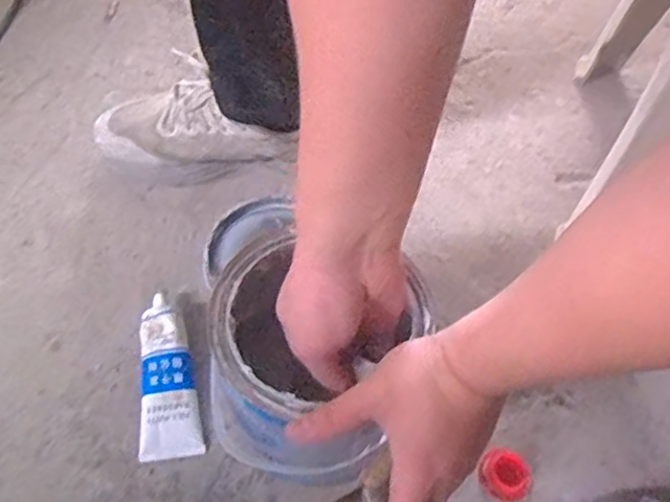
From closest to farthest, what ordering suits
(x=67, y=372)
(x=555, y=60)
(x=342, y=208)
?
1. (x=342, y=208)
2. (x=67, y=372)
3. (x=555, y=60)

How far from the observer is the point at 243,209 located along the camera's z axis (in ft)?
2.215

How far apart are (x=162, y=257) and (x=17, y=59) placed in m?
0.378

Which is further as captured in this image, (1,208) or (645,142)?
(1,208)

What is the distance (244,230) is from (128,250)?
0.119 m

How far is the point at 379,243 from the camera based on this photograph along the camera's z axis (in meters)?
0.383

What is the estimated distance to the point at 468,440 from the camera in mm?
391

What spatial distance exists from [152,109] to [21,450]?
0.353m

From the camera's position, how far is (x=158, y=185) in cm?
70.0

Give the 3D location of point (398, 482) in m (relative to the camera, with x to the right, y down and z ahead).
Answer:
(0.038, 0.141, 0.392)

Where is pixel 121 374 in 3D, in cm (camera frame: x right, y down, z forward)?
(-19.2, 11.2, 58.3)

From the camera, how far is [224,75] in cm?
55.7

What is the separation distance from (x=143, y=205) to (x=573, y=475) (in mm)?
492

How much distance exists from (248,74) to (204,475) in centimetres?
34.1

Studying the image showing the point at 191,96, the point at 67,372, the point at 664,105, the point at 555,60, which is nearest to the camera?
the point at 664,105

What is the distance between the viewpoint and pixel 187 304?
624mm

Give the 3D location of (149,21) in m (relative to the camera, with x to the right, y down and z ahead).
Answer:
(-0.246, -0.304, 0.856)

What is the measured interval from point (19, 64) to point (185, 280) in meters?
0.405

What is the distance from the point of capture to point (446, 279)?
641 mm

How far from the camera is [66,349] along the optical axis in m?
0.599

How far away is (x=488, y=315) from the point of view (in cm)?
34.9

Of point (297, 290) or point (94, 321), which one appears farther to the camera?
point (94, 321)
